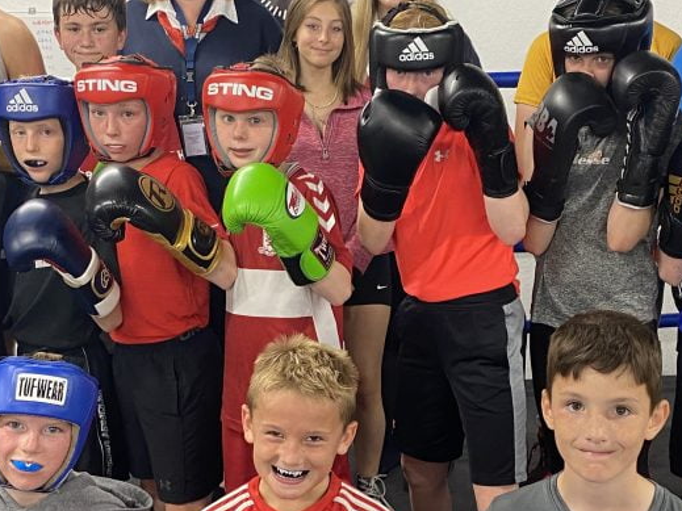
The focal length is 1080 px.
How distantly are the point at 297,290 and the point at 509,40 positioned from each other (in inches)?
97.0

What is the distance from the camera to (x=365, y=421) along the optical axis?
9.40 ft

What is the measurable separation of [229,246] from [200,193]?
0.18 meters

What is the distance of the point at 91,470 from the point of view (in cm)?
248

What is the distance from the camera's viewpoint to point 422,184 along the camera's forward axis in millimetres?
2325

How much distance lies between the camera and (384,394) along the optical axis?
2.95 m

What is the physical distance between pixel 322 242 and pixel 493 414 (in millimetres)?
517

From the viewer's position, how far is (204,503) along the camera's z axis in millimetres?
2498

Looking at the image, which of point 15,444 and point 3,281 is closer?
point 15,444

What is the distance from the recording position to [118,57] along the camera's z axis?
2615mm

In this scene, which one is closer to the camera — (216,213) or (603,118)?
(603,118)

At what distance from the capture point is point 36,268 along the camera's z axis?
2.41m

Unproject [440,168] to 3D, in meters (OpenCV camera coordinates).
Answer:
(0.21, -0.18, 2.32)

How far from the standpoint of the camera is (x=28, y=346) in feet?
8.08

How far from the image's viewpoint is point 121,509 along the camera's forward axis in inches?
73.9

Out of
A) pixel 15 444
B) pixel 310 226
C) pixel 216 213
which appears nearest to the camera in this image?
pixel 15 444

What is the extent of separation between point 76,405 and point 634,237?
116cm

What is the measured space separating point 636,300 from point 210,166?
1.18 metres

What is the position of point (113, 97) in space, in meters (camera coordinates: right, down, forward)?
(-0.47, -0.32, 2.31)

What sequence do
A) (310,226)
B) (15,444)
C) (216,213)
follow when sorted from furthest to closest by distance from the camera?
1. (216,213)
2. (310,226)
3. (15,444)

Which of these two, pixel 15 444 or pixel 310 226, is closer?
pixel 15 444

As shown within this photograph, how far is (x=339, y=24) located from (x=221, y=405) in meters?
0.96

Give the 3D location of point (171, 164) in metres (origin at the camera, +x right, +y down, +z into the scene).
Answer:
(-0.37, -0.20, 2.44)
